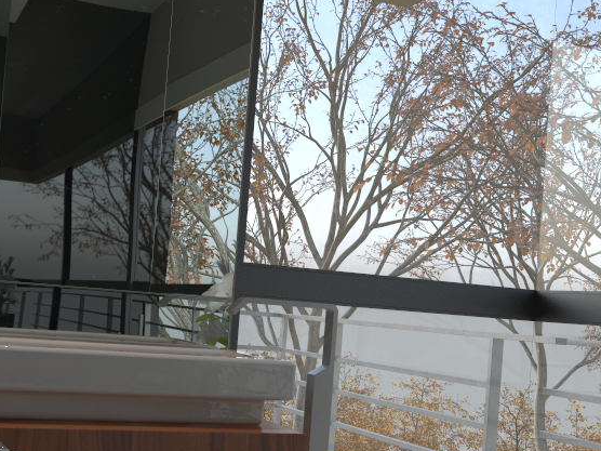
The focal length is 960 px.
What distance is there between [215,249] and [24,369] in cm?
73

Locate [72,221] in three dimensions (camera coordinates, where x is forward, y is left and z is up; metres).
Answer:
(2.27, 0.55, 0.01)

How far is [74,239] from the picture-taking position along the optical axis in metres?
2.27

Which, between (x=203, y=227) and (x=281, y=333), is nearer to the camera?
(x=203, y=227)

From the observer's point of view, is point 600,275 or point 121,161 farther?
point 600,275

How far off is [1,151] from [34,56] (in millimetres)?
240

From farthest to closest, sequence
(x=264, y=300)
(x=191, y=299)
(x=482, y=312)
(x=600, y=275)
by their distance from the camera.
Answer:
(x=600, y=275), (x=482, y=312), (x=191, y=299), (x=264, y=300)

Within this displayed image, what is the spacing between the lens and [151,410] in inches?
78.2

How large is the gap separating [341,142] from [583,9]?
60.3 feet

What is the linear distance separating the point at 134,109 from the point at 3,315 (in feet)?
1.94

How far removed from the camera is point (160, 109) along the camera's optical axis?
238 cm

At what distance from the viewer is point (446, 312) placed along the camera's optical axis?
9.11 ft

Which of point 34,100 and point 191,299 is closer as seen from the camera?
point 34,100

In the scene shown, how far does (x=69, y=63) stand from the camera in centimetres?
229

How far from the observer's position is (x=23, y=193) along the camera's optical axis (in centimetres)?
222

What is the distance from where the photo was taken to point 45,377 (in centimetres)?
185

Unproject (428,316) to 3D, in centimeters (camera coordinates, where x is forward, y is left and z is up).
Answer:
(531, -70, -50)

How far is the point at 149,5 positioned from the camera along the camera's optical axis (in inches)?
93.9

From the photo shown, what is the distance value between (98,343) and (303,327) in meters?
2.86

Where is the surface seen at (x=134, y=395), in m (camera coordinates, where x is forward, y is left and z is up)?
(1.93, 0.34, -0.35)

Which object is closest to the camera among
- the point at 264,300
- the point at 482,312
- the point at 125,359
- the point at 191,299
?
the point at 125,359

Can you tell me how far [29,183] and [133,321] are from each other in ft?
1.38

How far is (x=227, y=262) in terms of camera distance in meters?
2.46
